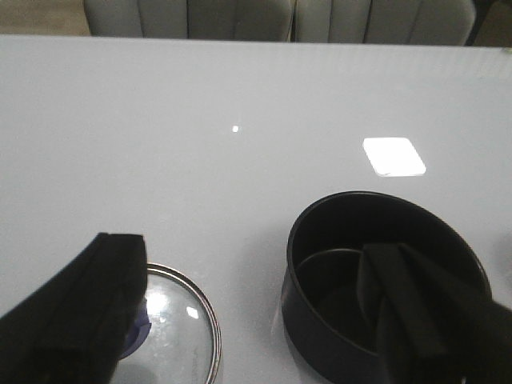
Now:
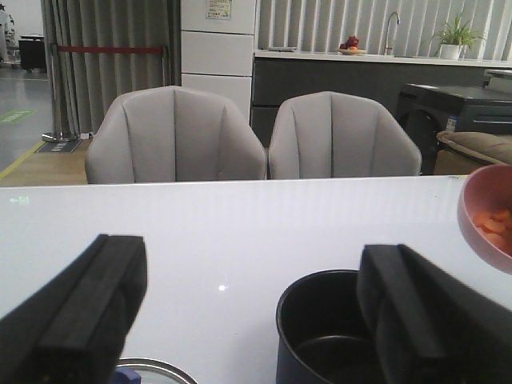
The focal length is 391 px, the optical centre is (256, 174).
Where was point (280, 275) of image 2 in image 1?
[295, 171]
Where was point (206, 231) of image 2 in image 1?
[219, 110]
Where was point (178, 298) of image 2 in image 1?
[187, 192]
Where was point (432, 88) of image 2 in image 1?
out of view
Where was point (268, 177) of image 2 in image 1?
[292, 32]
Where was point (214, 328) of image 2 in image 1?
[223, 230]
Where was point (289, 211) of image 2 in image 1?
[312, 88]
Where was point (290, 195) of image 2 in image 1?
[315, 66]
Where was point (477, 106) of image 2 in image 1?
out of view
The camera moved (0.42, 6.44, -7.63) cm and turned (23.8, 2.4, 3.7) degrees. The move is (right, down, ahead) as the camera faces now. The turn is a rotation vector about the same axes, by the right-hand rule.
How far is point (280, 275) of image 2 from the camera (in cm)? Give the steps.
In image 1: (295, 171)
Lens distortion: small
Without the rotation = (295, 171) rotated by (-23.8, -2.4, -3.7) degrees = (286, 340)
Disparity in y = 340 - 275 = 65 px
Pixels from centre = 340 - 174 = 166 px
Depth = (focal length * move down - pixels from centre * move ahead) / disparity = (391 * 6.44 - 166 * (-7.63)) / 65 = (2518.04 - (-1266.58)) / 65 = 3784.62 / 65 = 58.2 cm
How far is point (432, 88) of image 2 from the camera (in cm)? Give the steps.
In image 1: out of view, so can't triangulate
Depth by eye ≈ 220.8 cm
